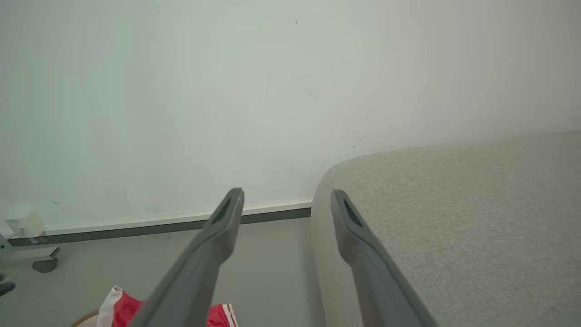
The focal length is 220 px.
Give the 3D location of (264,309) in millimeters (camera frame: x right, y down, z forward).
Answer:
(-62, 319, 550)

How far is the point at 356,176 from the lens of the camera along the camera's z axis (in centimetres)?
38.1

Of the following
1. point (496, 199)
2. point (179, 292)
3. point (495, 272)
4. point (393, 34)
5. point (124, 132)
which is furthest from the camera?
point (124, 132)

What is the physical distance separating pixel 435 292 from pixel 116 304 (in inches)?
19.97

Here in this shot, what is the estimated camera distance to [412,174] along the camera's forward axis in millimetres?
338

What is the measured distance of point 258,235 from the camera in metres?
0.768

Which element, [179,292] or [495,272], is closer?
[179,292]

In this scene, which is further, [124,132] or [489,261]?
[124,132]

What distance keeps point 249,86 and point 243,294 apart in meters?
0.556

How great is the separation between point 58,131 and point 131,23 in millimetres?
397

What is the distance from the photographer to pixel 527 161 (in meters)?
0.300

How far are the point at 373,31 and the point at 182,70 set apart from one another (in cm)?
48.4

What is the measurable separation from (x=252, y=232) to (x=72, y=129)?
2.040 feet

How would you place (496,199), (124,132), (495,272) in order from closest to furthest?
1. (495,272)
2. (496,199)
3. (124,132)

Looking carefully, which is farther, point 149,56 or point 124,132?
point 124,132

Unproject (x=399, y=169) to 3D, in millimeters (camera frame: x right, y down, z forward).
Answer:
(179, -21, 358)

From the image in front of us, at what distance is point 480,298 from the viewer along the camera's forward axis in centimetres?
17.8

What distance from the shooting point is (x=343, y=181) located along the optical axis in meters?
0.389

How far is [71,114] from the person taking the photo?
592 millimetres

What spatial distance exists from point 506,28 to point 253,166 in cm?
77.2

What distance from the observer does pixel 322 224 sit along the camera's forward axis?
0.385 m

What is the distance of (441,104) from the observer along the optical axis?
2.039 ft

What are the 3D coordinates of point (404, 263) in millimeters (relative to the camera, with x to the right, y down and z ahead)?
(121, 86, 229)
